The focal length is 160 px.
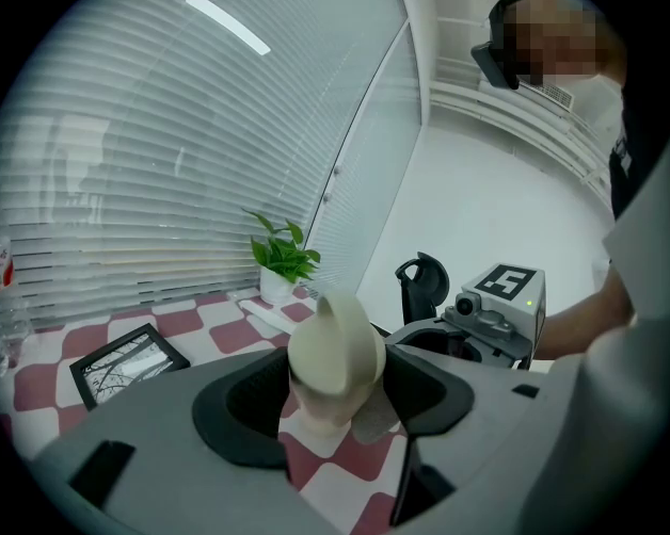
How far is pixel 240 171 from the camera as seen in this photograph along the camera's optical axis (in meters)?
0.298

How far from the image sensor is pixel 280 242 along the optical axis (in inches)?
16.57

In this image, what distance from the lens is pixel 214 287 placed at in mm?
359

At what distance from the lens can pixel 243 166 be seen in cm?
29.8

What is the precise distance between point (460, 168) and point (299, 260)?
1.855m

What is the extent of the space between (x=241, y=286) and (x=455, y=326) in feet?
1.594

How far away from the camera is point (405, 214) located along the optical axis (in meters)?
1.468

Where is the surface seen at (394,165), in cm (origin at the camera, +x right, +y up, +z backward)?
(46.0, 79.7, -109.4)

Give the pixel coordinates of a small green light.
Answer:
(529,303)

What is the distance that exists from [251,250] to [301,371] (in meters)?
0.420

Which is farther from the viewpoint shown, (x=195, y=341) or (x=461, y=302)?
(x=195, y=341)

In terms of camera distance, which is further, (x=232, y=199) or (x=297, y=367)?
(x=232, y=199)

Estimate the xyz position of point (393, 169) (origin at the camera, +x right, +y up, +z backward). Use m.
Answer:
(0.454, 0.768, -1.111)

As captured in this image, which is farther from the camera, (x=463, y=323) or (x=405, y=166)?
(x=405, y=166)

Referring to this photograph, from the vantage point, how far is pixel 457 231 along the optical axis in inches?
50.75

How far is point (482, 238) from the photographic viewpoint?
1.194m

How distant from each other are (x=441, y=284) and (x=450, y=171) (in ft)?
4.865

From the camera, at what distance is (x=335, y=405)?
6.3 centimetres
